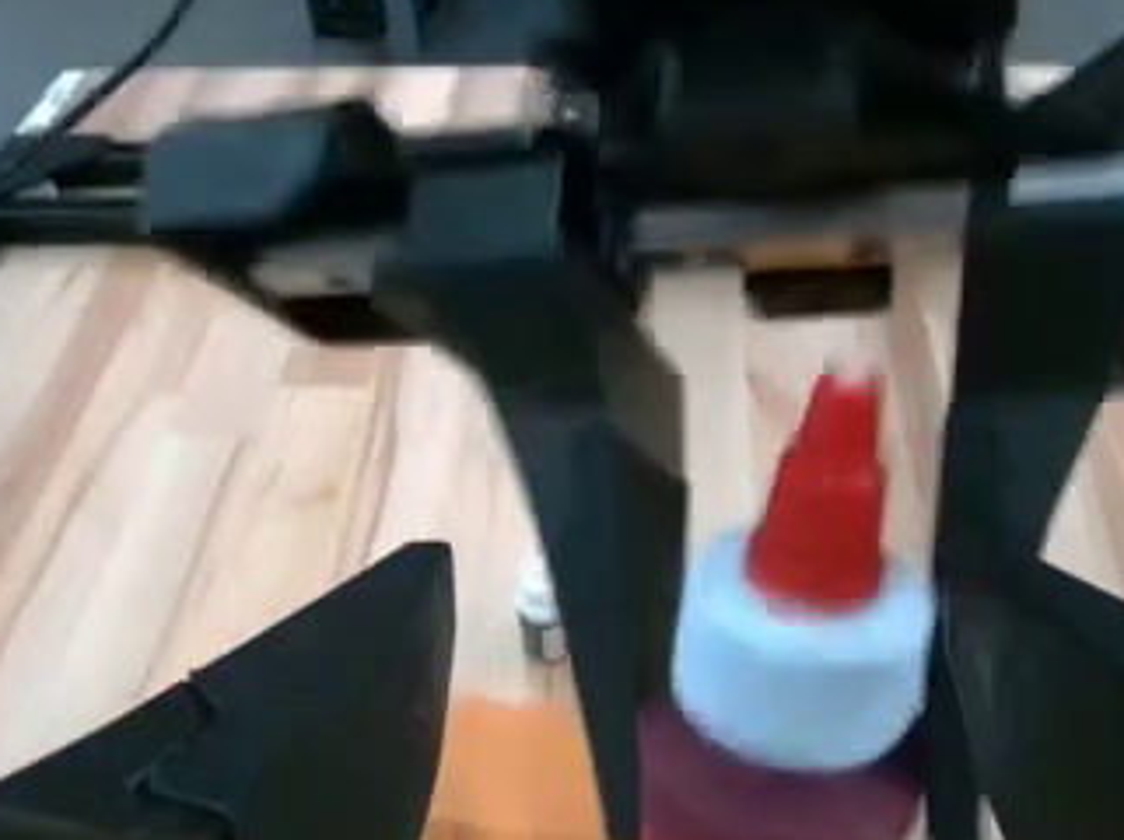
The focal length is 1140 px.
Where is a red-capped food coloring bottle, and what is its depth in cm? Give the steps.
Pixel: (782, 778)
Opposite edges: (673, 690), (917, 715)
Size in the image = sqrt((917 - 673)^2 + (715 - 690)^2) = 245 px
Real size ≈ 2.6 cm
Depth = focal length * real size / size in the image = 1140 * 2.6 / 245 = 12.1 cm
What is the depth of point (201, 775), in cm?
6.3
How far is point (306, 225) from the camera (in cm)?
15.4
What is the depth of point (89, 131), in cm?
66.7
